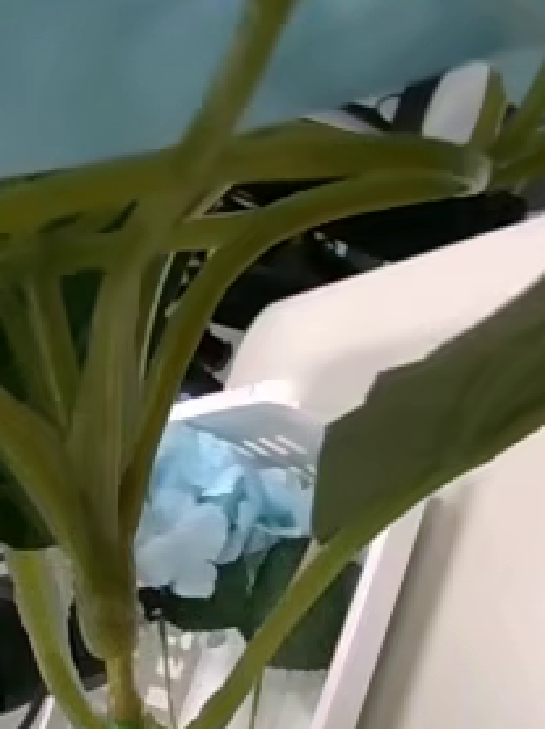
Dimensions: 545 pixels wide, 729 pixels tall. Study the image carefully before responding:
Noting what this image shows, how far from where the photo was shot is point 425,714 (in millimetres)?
557

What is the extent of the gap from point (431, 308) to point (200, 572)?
24.5 cm

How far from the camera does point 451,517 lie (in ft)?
2.021

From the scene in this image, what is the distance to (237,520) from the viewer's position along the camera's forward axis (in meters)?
0.668

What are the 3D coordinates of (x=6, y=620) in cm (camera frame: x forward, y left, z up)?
(57.1, 15.3, -14.7)

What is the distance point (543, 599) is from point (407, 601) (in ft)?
0.369

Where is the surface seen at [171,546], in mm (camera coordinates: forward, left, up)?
(643, 63, -115)

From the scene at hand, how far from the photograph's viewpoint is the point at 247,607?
2.138 feet

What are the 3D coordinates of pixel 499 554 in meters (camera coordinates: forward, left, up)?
(0.567, -0.122, -0.104)

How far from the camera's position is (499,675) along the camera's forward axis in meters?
0.522

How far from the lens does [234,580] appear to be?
66.7 cm

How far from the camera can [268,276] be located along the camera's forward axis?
3.704ft

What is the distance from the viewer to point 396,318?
77.8cm

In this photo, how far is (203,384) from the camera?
1.151 m
